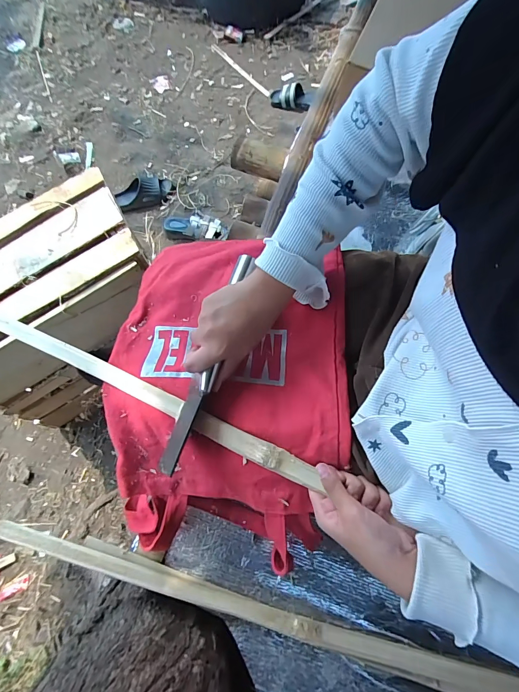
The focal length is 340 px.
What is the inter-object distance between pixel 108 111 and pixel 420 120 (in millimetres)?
1654

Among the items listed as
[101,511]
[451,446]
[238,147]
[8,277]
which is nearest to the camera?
[451,446]

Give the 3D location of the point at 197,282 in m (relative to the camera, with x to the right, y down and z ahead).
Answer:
(-0.087, -0.090, 0.474)

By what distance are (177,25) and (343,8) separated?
32.95 inches

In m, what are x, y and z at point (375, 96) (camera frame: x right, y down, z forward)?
(0.101, -0.218, 0.296)

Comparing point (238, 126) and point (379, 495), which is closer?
point (379, 495)

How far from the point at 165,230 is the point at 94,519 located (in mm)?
920

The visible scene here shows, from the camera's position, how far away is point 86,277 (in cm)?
66.8

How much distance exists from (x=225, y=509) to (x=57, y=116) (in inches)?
69.79

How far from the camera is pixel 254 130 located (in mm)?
1405

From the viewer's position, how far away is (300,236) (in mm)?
350

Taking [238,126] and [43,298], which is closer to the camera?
[43,298]

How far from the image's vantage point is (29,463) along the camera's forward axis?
38.85 inches

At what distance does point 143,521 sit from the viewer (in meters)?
0.466

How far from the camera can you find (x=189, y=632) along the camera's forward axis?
41.6 cm

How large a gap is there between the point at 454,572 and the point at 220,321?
1.052 feet

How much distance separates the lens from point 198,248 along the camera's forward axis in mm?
516

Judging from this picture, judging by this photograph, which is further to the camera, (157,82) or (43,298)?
(157,82)

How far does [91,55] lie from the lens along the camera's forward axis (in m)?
1.608

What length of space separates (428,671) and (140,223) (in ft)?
4.470

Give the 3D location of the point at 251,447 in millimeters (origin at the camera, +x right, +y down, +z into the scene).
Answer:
(-9, 114, 381)

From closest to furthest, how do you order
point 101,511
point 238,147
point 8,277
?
point 238,147 → point 8,277 → point 101,511

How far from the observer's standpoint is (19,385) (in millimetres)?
773
